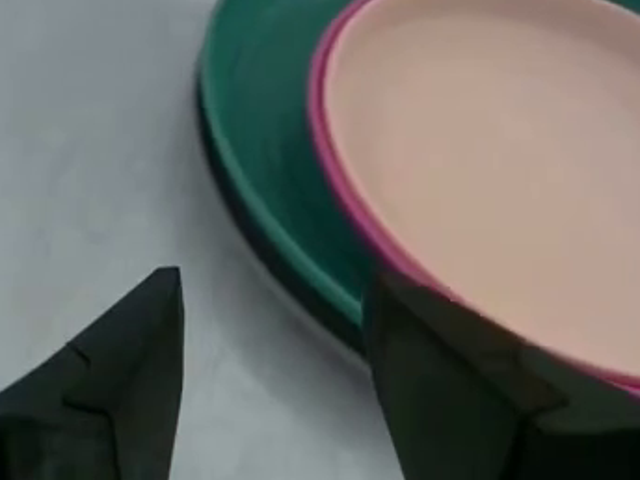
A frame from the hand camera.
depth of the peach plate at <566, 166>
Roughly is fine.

10 in

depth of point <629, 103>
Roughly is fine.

11 in

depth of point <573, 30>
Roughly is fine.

11 in

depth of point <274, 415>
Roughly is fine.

8 in

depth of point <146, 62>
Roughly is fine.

10 in

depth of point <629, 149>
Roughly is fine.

10 in

